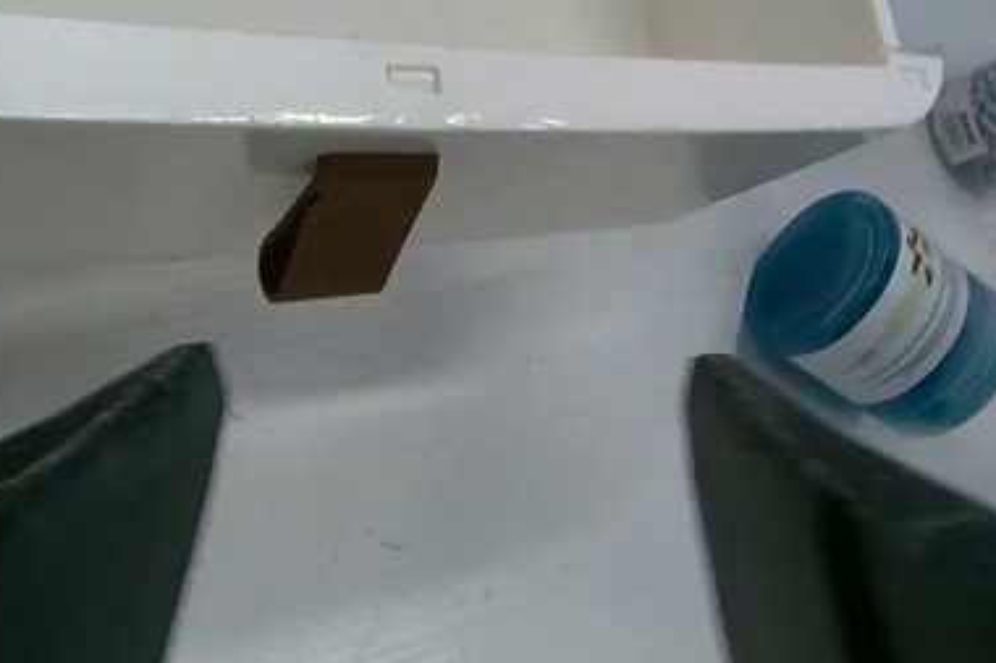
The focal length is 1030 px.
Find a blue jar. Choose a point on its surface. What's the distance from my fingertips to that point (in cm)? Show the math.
Where the fingertips would meet: at (449, 375), depth ≈ 14.9 cm
Blue jar: at (858, 302), depth ≈ 33.8 cm
Forward = object depth − fingertip depth = 33.8 − 14.9 = 18.9 cm
Right of the fingertips ≈ 12.8 cm
Down from the fingertips ≈ -0.2 cm
Distance = √(forward² + right² + down²) = √(18.9² + 12.8² + (-0.2)²) = 22.8 cm
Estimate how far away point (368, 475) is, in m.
0.290
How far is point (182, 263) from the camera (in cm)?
27.9
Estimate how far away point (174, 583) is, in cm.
13.2
